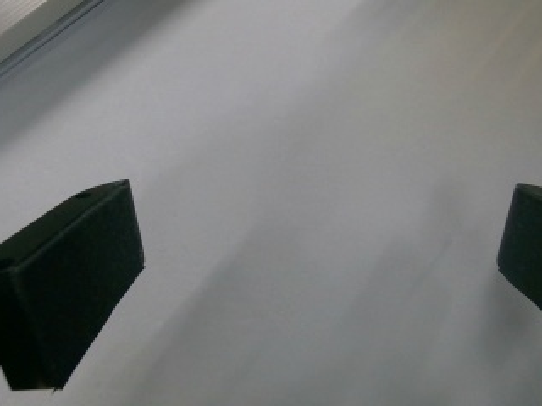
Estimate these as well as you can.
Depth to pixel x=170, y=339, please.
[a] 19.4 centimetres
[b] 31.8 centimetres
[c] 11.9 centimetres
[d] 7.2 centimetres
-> c
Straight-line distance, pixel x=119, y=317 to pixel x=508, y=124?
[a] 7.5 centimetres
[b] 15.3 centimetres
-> b
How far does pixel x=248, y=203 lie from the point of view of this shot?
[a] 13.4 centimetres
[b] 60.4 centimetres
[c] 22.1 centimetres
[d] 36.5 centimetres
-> a
